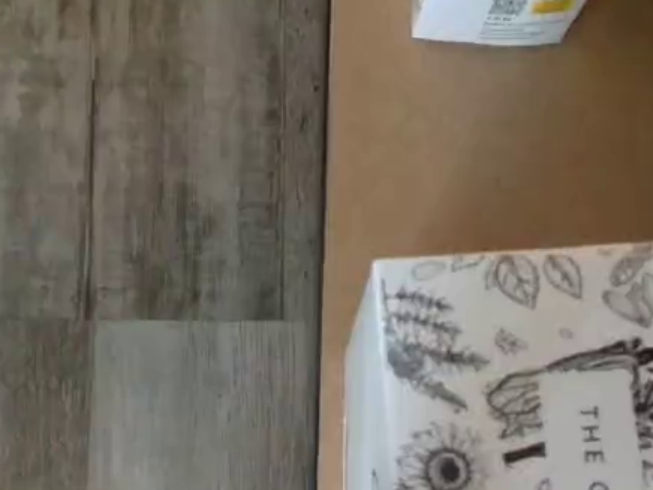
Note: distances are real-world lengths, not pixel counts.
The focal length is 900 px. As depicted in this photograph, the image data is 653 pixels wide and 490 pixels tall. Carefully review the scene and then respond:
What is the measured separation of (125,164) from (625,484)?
319 mm

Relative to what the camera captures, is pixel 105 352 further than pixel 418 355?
Yes

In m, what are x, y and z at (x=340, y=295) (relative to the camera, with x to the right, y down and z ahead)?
(0.005, 0.019, 0.332)

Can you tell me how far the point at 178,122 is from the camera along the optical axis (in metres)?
0.421

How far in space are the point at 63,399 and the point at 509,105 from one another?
224 millimetres

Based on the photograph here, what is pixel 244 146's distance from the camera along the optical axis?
420 mm

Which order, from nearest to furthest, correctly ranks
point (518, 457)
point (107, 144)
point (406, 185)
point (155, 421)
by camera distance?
point (518, 457) < point (406, 185) < point (155, 421) < point (107, 144)

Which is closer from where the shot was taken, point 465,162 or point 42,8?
point 465,162

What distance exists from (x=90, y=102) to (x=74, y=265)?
0.076 meters

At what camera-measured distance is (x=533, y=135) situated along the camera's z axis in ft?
1.132

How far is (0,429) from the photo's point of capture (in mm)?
389

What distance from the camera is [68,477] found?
1.265 ft

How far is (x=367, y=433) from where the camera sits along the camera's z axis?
0.576 ft

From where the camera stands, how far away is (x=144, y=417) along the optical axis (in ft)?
1.285

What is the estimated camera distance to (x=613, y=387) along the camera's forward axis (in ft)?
0.467

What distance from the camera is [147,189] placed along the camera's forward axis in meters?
0.414

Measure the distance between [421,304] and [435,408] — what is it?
1.7cm

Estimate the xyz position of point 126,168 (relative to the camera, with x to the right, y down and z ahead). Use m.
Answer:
(-0.091, -0.035, 0.416)

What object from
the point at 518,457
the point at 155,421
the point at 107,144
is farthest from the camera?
the point at 107,144

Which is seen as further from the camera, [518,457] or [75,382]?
[75,382]

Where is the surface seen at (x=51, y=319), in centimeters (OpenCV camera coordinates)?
(-12.0, 3.3, 40.0)

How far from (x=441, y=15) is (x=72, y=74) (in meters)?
0.184

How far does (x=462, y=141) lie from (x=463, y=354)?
209 mm
